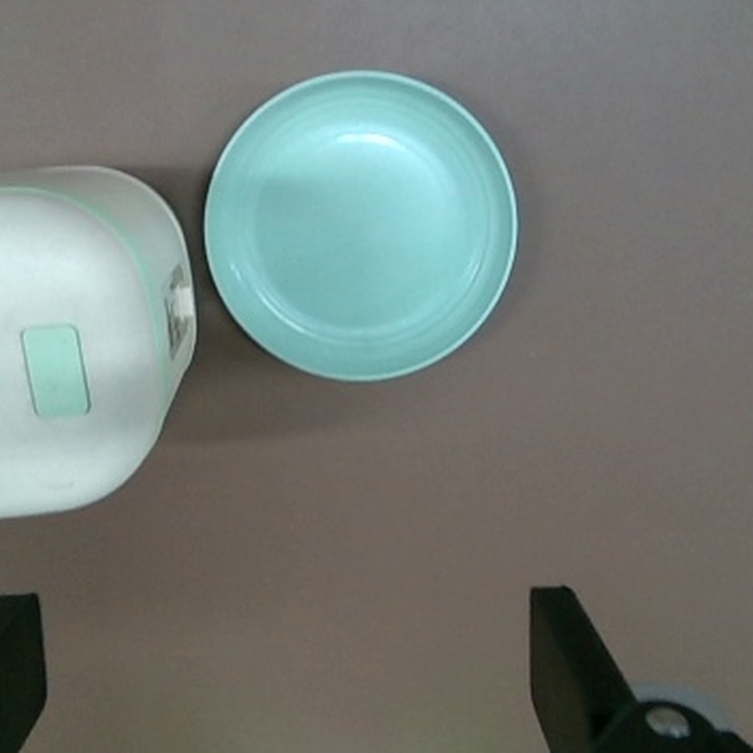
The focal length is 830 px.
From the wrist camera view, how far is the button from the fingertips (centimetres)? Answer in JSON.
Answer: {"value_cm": 25.7}
